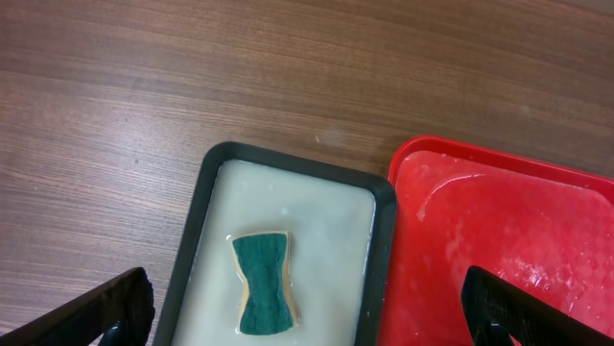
Q1. Where does the sponge sit laterally compared with the fingertips (inches)?
A1. left: 1.4

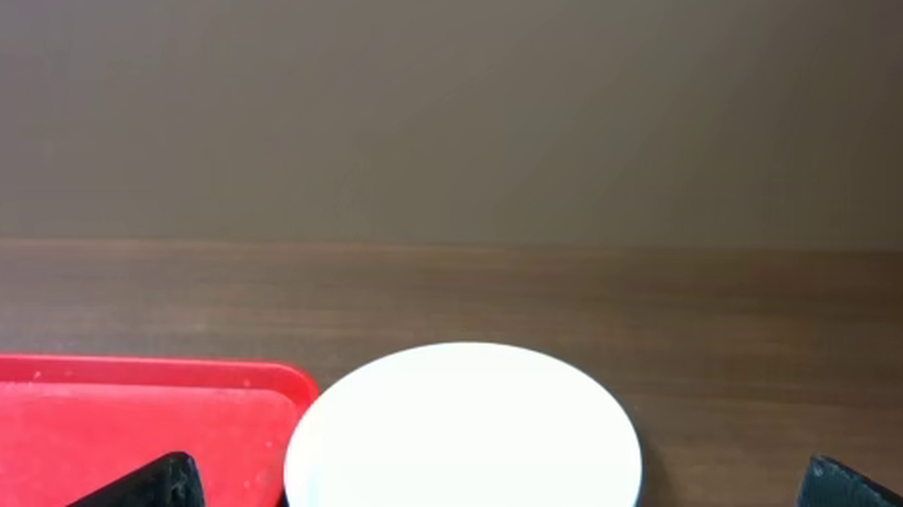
Q2. Where does the red tray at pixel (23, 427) sit laterally compared with the fingertips (inches)?
A2. left: 11.4

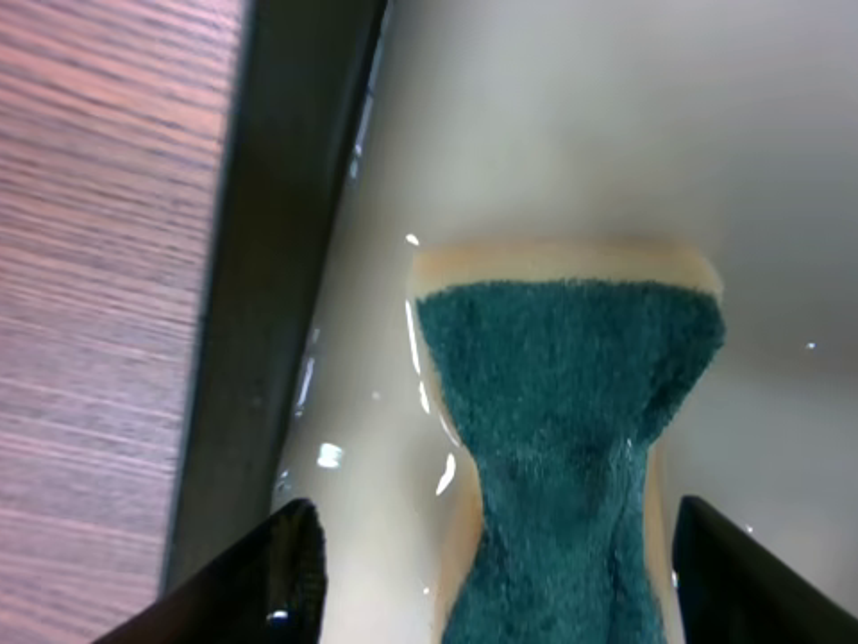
Q3. Where does the sponge sit laterally compared with the fingertips (inches)?
A3. right: 0.5

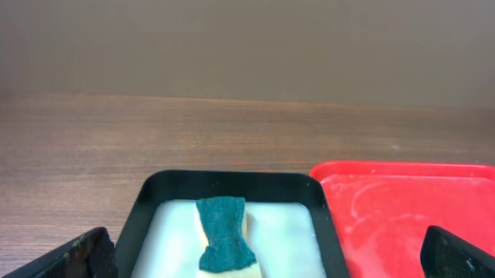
Q4. Where does the red tray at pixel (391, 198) sit laterally compared with the fingertips (inches)?
A4. right: 6.1

